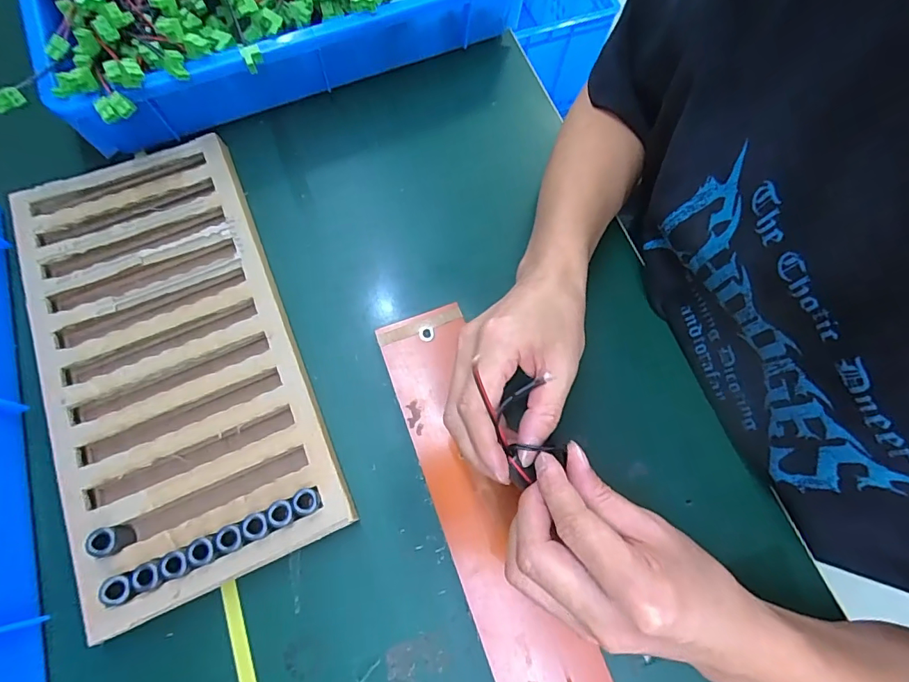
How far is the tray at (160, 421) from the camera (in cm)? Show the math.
Opposite edges: (99, 169), (222, 586)
Actual span: about 34.1 cm
Span in the image = sqrt((222 - 99)^2 + (586 - 169)^2) = 435 px
Focal length: about 480 px
Distance = focal length * actual span / span in the image = 480 * 34.1 / 435 = 37.6 cm
